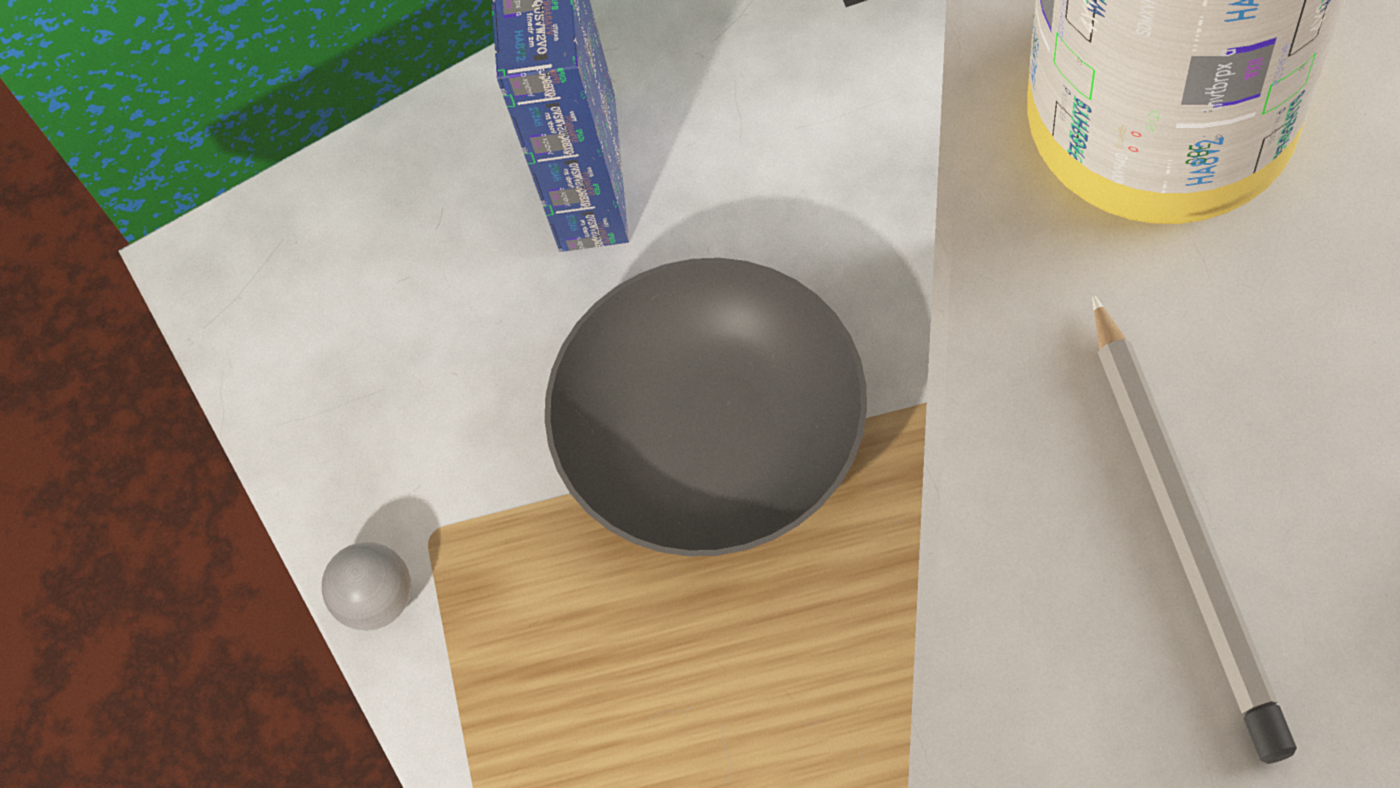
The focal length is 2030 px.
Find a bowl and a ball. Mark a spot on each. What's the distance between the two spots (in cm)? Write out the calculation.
Bowl: at (705, 407), depth ≈ 103.4 cm
Ball: at (366, 586), depth ≈ 97.5 cm
Offset in the image plane ≈ 18.4 cm
Depth offset = 103.4 - 97.5 = 5.9 cm
Straight-line distance = sqrt(offset in the image plane^2 + depth offset^2) = sqrt(18.4^2 + 5.9^2) = 19.3 cm
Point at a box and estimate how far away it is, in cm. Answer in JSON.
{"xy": [563, 116], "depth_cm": 96.0}
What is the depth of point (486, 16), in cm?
132.7
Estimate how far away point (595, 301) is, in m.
1.070
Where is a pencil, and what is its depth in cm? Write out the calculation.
Pixel: (1193, 544)
Opposite edges: (1095, 296), (1281, 760)
Apparent size = sqrt((1281 - 1095)^2 + (760 - 296)^2) = 500 px
Actual size ≈ 11.2 cm
Depth = focal length * actual size / apparent size = 2030 * 11.2 / 500 = 45.5 cm
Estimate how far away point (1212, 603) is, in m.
0.430
